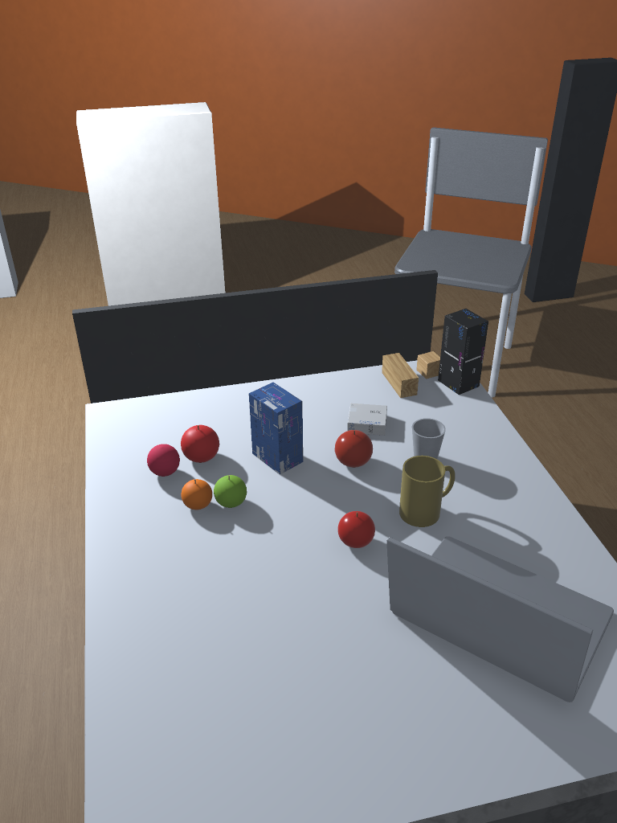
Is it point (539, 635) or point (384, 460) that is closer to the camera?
point (539, 635)

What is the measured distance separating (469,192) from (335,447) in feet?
5.549

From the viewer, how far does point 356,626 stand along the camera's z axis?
1282mm

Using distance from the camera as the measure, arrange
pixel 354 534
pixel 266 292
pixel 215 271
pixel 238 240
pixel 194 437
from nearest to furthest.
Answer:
pixel 354 534 < pixel 194 437 < pixel 266 292 < pixel 215 271 < pixel 238 240

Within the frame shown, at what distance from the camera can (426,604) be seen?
4.001ft

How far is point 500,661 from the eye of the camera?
1201 mm

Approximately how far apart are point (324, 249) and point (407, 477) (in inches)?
110.14

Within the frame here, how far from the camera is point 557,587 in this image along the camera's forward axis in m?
1.333

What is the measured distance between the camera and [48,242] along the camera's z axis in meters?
4.149

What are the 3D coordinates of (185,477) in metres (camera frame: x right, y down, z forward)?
(-0.254, 0.137, 1.596)

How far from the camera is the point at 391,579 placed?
4.044 feet

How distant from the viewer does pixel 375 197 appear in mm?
4114

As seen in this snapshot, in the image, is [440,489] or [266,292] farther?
[266,292]

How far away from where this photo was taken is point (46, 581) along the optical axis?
2.184m

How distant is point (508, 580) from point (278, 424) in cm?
52.0

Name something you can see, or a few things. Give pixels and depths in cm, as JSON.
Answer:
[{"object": "block", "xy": [400, 375], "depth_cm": 181.6}, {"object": "cup", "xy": [427, 437], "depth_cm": 156.6}]

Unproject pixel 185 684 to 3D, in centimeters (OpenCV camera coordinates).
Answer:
(-19.0, 42.1, 119.4)

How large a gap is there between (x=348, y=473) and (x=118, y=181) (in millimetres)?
2009
